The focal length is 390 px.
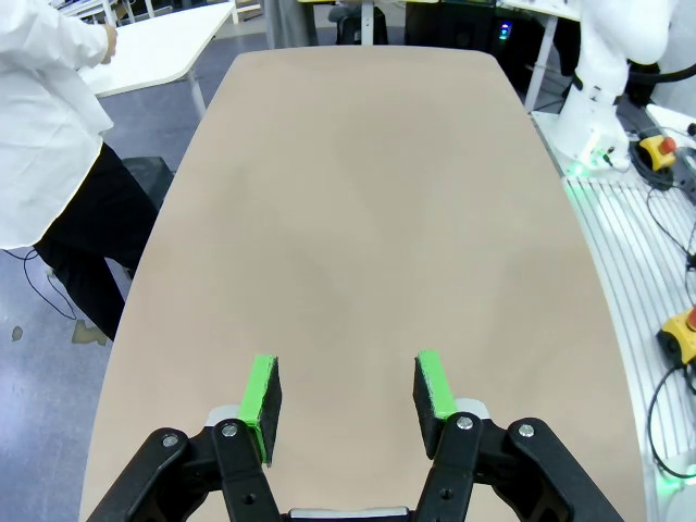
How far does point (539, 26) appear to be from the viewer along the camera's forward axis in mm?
2055

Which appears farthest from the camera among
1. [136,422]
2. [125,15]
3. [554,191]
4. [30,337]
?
[125,15]

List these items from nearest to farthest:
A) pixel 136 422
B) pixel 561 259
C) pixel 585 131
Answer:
pixel 136 422, pixel 561 259, pixel 585 131

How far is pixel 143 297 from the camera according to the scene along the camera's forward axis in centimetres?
44.1

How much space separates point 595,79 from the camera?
2.004ft

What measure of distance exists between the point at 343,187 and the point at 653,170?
0.809 m

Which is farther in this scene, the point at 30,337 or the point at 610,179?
the point at 30,337

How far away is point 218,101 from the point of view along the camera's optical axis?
0.690m

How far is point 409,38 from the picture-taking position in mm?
1879

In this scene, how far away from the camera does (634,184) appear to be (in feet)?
2.427

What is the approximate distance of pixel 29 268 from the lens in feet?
5.214

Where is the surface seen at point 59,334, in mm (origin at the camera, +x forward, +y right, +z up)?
(1378, -1255, -289)

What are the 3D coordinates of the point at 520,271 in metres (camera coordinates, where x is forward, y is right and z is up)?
(0.450, 0.210, -0.004)

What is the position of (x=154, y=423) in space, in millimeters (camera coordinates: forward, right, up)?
(354, -199, -161)

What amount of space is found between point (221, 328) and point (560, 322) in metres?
0.386

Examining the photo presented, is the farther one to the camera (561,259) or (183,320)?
(561,259)

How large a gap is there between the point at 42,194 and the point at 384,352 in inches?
26.59

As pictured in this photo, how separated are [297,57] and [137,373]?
2.341 ft

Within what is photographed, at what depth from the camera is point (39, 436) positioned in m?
1.118

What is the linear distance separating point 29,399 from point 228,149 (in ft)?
4.894

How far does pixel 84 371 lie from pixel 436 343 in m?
1.485

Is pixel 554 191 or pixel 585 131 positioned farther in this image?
pixel 585 131

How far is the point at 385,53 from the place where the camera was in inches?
30.70
